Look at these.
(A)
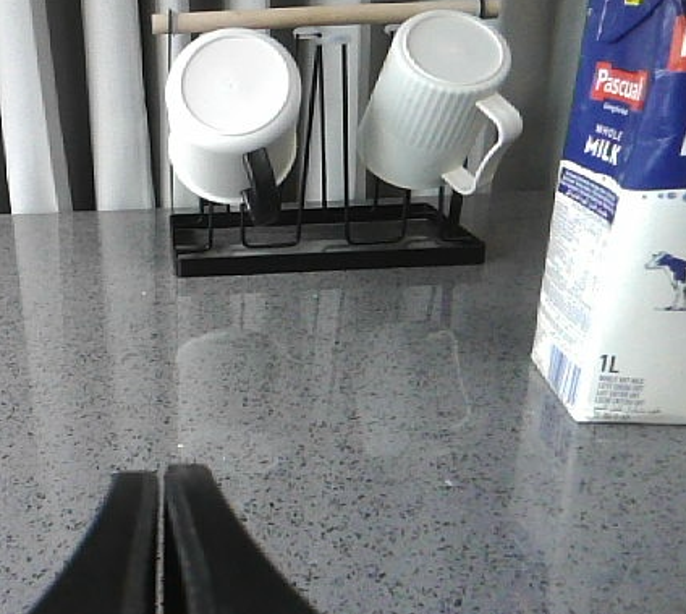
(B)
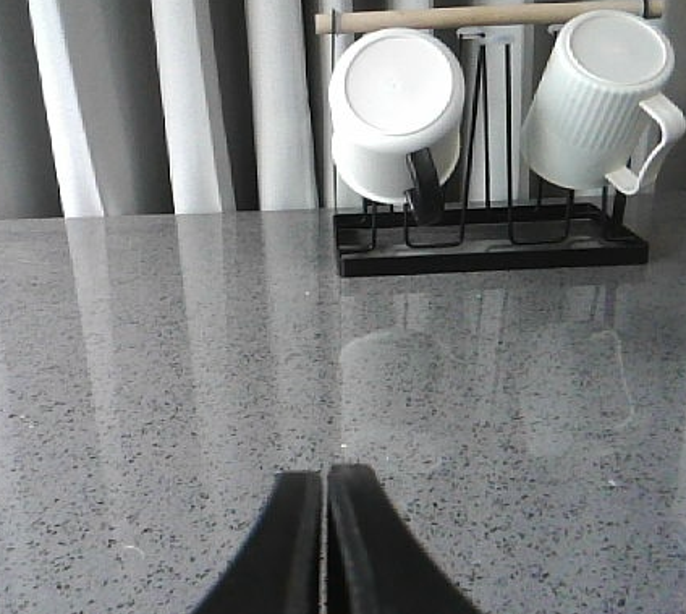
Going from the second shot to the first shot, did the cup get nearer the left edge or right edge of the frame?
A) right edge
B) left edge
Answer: B) left edge
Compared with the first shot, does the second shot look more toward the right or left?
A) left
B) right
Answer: A) left
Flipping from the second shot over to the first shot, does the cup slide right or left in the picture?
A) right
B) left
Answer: B) left
